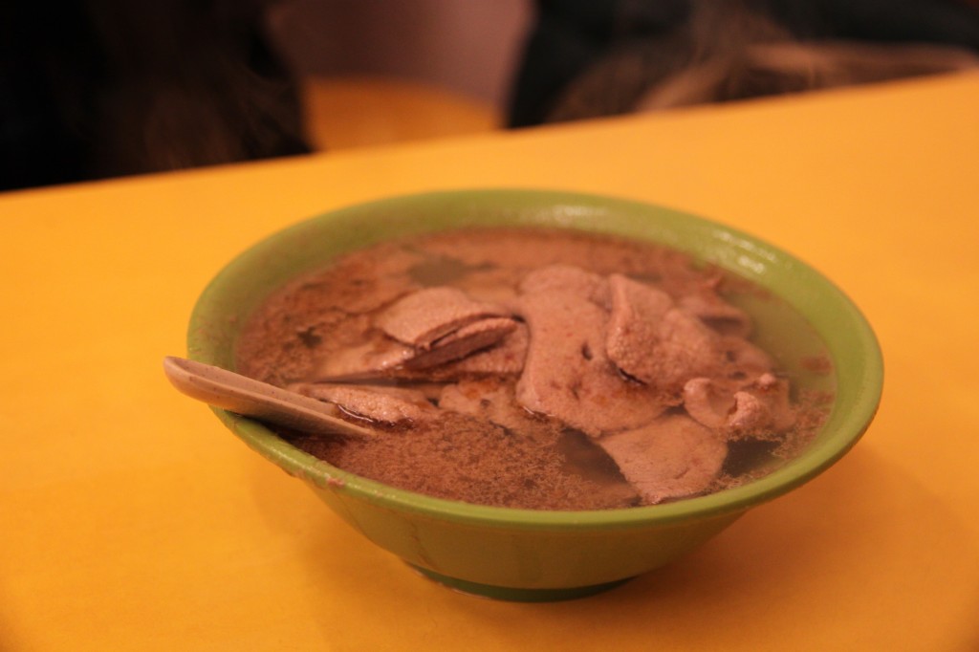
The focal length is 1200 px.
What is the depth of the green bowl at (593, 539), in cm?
31.6
